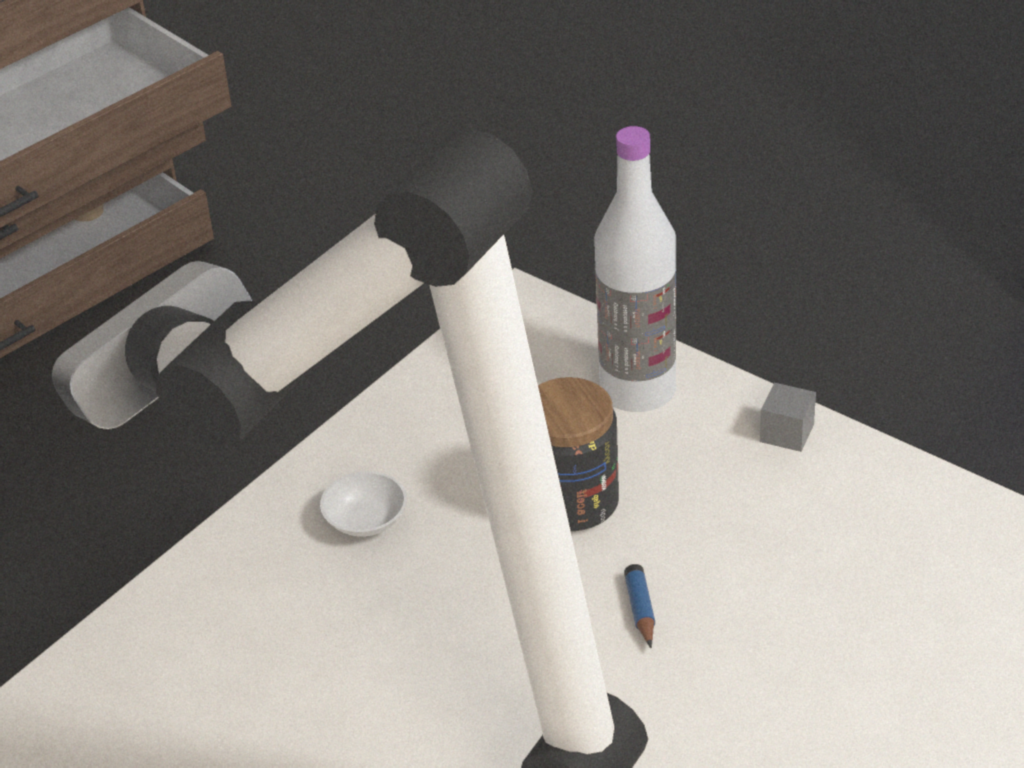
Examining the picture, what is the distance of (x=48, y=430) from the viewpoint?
3.075 metres

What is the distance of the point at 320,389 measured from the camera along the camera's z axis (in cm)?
311.1

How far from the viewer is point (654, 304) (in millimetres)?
2046

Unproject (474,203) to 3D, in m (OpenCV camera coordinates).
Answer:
(-0.023, -0.112, 1.352)

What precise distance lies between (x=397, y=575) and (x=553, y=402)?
21.3 cm

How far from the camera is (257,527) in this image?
2036 mm

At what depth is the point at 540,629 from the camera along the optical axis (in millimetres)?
1568

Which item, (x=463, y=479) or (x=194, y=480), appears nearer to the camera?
(x=463, y=479)

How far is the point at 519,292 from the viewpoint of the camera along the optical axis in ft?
7.488

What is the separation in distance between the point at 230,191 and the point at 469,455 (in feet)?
4.936

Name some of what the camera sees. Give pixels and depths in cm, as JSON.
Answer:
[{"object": "jar", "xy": [583, 448], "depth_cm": 194.1}, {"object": "marker", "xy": [640, 601], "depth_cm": 191.4}]

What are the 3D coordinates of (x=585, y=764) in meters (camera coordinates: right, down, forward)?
(0.055, 0.287, 1.638)

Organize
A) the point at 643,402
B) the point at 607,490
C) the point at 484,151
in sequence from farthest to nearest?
the point at 643,402
the point at 607,490
the point at 484,151

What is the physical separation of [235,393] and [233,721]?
0.515m

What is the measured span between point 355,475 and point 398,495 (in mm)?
47

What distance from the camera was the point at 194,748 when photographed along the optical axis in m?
1.837

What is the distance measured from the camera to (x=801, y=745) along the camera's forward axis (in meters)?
1.806

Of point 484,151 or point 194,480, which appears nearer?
point 484,151
